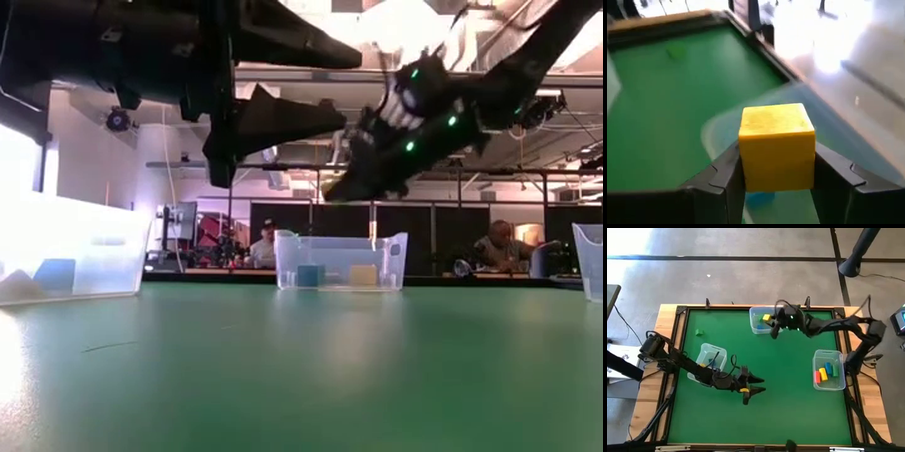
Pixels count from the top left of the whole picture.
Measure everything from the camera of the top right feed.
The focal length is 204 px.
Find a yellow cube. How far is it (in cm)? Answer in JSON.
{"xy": [777, 146], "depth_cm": 8.2}
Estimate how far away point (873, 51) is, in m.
1.975
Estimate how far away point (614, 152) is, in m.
0.258
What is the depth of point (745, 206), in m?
0.210
